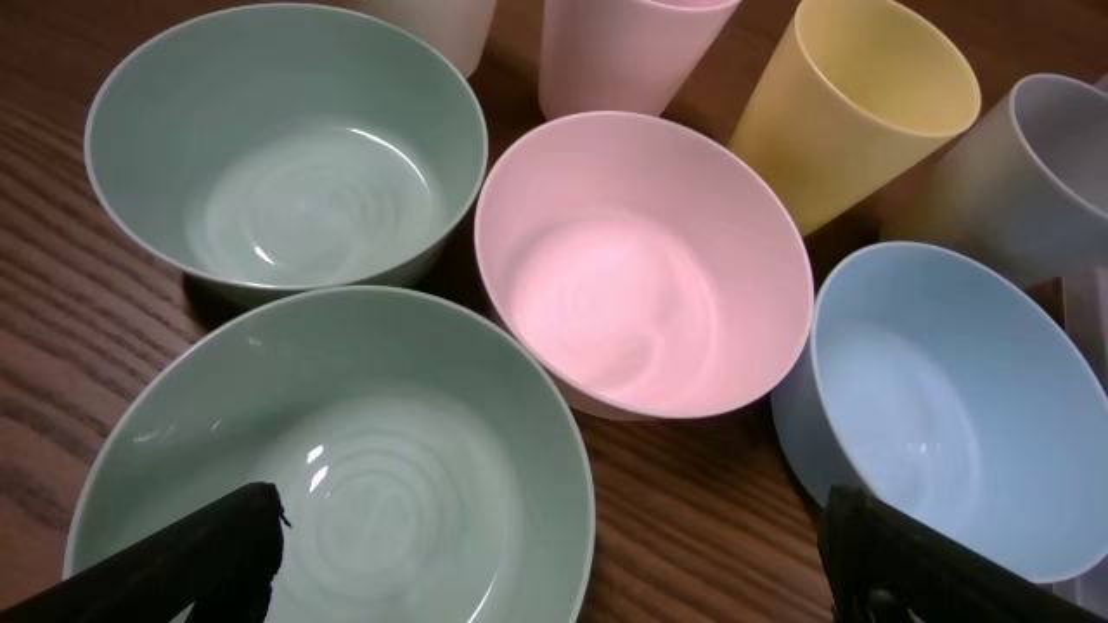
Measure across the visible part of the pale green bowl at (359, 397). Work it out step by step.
Real size ≈ 11.6 cm
Edge pixels: (99, 454), (584, 454)
Size in the image = 584 - 99 = 485 px
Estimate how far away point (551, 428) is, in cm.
16.4
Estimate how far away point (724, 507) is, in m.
0.205
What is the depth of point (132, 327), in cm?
18.8
